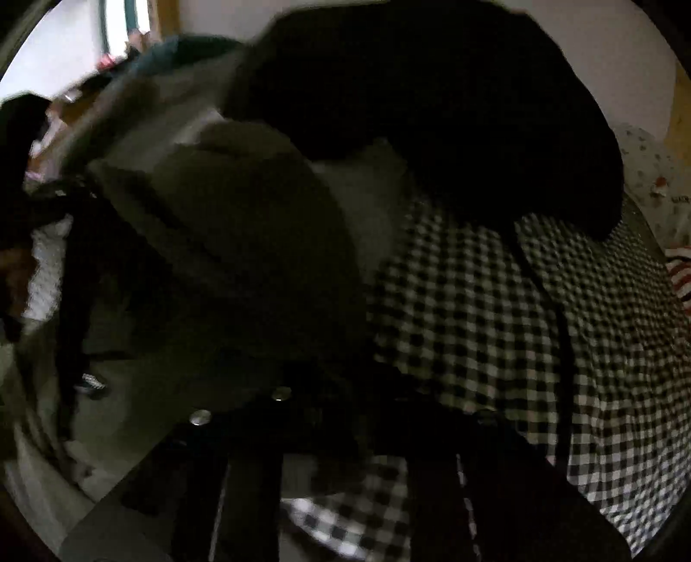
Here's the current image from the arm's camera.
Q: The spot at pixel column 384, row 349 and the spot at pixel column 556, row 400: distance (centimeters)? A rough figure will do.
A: 12 cm.
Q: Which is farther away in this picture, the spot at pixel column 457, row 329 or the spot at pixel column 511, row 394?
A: The spot at pixel column 457, row 329.
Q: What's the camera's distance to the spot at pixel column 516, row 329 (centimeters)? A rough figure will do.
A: 15 cm.
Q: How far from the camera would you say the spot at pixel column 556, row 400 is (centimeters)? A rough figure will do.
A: 11 cm.
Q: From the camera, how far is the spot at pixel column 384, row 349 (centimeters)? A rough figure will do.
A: 15 cm.
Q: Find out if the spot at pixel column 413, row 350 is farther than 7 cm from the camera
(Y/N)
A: Y.
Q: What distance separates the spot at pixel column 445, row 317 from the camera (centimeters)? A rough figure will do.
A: 16 cm.
